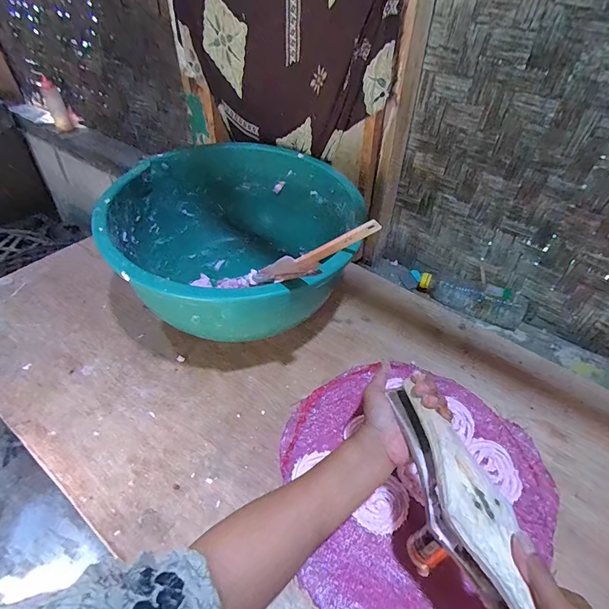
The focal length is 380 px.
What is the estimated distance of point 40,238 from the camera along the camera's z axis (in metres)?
1.515

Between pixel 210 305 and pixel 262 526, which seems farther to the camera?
pixel 210 305

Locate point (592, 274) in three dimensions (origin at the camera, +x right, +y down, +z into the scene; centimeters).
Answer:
(54.9, -5.8, 72.5)

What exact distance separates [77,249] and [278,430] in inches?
23.42

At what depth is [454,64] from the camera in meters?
0.673

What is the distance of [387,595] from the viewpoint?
428mm

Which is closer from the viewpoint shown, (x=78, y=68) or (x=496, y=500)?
(x=496, y=500)

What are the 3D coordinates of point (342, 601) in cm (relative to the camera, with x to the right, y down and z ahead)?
(4.3, 33.0, 42.3)

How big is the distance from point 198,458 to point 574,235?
75.7cm

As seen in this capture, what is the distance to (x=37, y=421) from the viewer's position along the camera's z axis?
1.845 feet

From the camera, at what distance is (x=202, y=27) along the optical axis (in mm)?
788

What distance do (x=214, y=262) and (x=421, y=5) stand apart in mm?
592

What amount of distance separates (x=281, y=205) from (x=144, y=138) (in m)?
1.011

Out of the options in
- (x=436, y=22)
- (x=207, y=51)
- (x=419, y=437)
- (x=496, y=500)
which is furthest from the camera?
(x=207, y=51)

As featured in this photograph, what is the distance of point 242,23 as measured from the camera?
2.412ft

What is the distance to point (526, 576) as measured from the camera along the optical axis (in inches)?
11.88

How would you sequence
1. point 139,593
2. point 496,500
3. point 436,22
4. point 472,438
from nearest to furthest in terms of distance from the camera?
point 139,593, point 496,500, point 472,438, point 436,22

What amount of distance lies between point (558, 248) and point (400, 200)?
13.47 inches

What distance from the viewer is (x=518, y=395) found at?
0.617 metres

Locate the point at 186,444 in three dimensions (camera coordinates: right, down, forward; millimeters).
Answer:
(-169, 200, 546)

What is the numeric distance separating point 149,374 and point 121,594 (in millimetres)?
401

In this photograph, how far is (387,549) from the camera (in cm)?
46.0

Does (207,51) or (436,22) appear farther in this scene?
(207,51)
